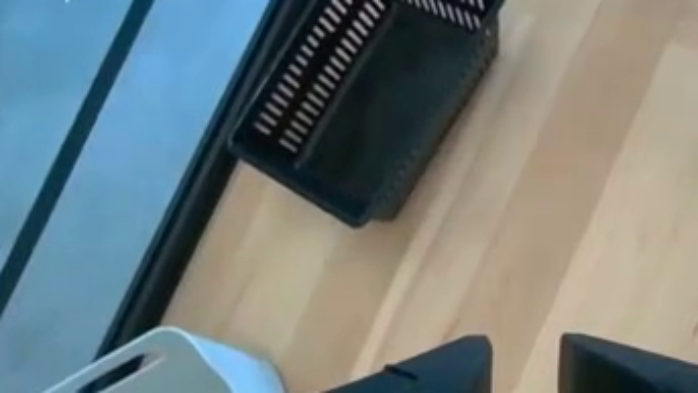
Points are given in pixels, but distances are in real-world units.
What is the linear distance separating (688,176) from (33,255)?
1.54 meters

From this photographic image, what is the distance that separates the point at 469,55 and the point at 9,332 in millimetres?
1469

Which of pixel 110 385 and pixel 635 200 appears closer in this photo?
pixel 635 200

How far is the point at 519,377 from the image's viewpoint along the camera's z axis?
1.109 feet

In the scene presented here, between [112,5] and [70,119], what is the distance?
1.009ft

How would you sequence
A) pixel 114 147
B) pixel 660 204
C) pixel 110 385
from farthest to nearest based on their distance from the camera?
pixel 114 147 > pixel 110 385 > pixel 660 204

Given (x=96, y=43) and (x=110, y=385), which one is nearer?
(x=110, y=385)

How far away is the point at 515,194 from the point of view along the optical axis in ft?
1.23

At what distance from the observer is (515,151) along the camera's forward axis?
385 millimetres

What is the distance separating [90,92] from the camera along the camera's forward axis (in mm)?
1687

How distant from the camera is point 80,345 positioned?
1452mm

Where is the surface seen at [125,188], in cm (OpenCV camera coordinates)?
(-47.0, -1.2, 152.5)

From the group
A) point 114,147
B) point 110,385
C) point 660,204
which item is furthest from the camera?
point 114,147

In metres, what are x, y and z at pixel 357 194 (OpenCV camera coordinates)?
(0.007, -0.001, 0.423)

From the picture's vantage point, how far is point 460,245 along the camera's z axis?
38.0 centimetres

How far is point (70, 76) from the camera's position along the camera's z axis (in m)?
1.74

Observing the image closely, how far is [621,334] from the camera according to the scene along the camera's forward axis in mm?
322

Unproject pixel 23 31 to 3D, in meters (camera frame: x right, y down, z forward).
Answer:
(-0.814, -0.413, 1.890)

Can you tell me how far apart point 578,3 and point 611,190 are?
0.13m

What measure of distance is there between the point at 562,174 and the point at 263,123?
18.6 cm

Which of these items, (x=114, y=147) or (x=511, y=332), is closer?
(x=511, y=332)

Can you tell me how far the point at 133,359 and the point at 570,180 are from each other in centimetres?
27.0

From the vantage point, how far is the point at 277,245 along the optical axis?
435 mm
